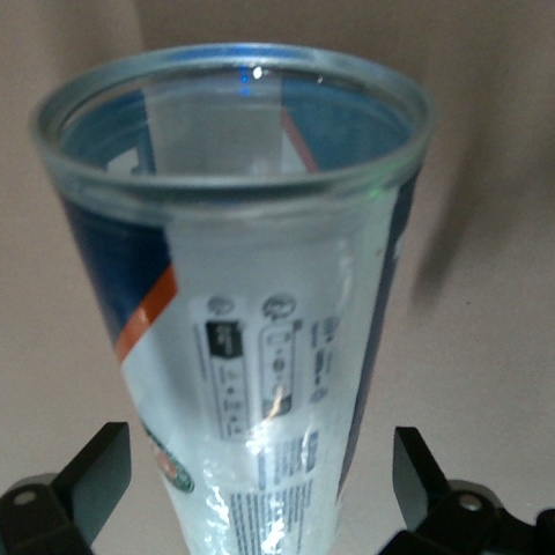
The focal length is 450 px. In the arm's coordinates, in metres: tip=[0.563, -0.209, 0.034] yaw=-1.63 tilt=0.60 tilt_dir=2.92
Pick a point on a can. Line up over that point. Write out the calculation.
Can: at (265, 290)
Going straight down, the gripper lands at: (262, 451)
Gap right in the picture ≈ 0.011 m
Gap up in the picture ≈ 0.105 m
Picture right, in the arm's axes = (cos(yaw), sin(yaw)) = (cos(-1.63), sin(-1.63)) = (-0.059, -0.998)
Picture up, in the arm's axes = (-sin(yaw), cos(yaw)) = (0.998, -0.059)
Move = gap right × picture right + gap up × picture up = 0.011 × (-0.059, -0.998) + 0.105 × (0.998, -0.059) = (0.104, -0.017) m
Goal = tip + move = (0.563, -0.209) + (0.104, -0.017) = (0.667, -0.226) m
Distance to move = √(0.104² + (-0.017)²) = 0.105 m
Already lined up (within 0.02 m)? 0.105 ≥ 0.02, so no
